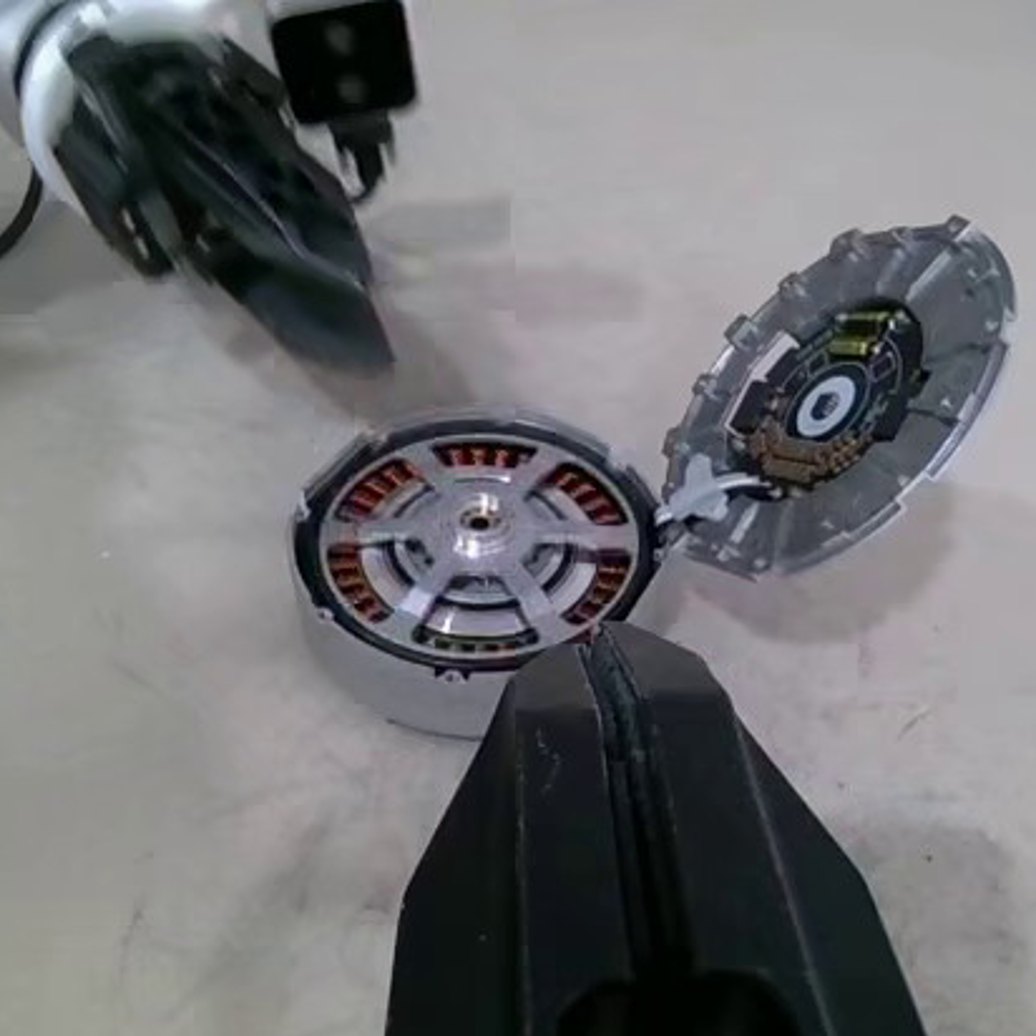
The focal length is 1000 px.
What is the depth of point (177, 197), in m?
0.26
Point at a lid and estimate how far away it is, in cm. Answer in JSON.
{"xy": [843, 396], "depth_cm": 23.4}
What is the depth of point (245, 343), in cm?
35.1
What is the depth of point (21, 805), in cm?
23.1
